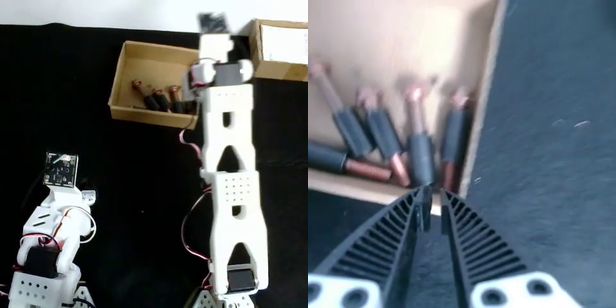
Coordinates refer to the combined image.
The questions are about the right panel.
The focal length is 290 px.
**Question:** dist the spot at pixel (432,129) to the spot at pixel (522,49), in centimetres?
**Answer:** ~9.0 centimetres.

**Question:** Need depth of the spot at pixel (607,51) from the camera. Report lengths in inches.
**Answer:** ~8.7 inches.

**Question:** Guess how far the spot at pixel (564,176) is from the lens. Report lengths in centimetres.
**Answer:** ~22.3 centimetres.

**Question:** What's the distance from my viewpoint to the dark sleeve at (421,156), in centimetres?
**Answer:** ~20.1 centimetres.

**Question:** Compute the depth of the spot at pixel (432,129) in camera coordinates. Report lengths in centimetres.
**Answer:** ~21.3 centimetres.

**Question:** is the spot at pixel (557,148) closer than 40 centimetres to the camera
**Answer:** Yes.

